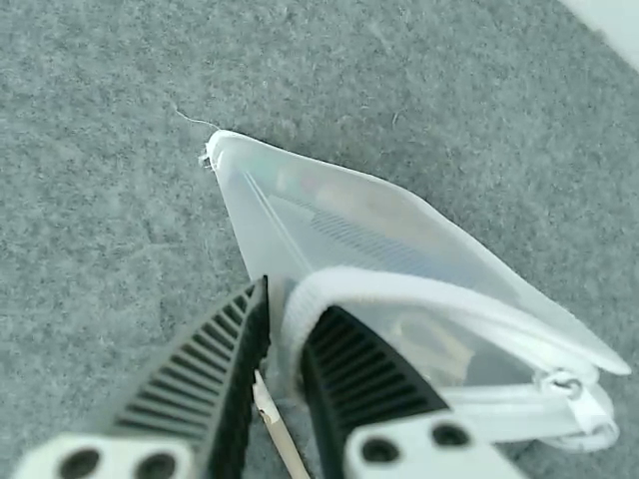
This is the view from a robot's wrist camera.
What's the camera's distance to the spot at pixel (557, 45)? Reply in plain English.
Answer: 42.1 cm or so.
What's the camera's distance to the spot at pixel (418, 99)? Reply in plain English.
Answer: 36.9 cm or so.
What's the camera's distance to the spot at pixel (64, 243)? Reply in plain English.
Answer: 27.3 cm or so.
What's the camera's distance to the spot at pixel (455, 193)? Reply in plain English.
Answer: 36.8 cm or so.
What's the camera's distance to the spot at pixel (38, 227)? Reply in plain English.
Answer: 27.0 cm or so.
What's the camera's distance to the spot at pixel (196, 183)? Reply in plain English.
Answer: 30.2 cm or so.
